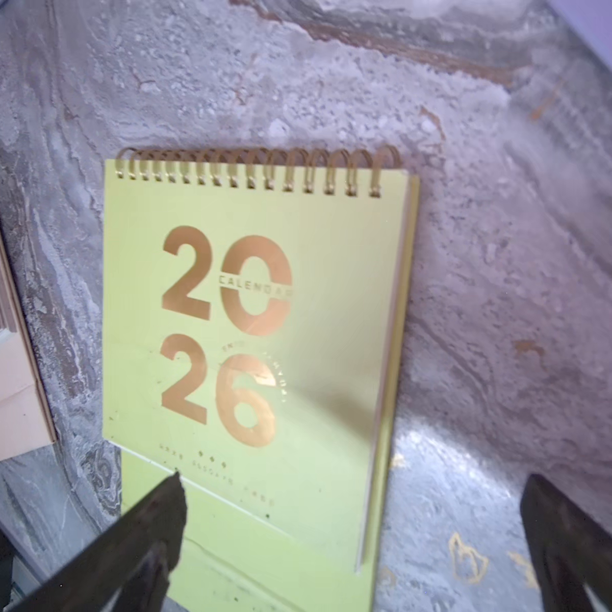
How far does the gold spiral @ 186,167 sit to either side of the jaws, in inches? Format: JSON Use signs: + is left.
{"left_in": 2.7}
Given the wrist camera frame, should the end effector be moved up or down to point directly at the gold spiral @ 186,167? Format: JSON
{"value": "up"}
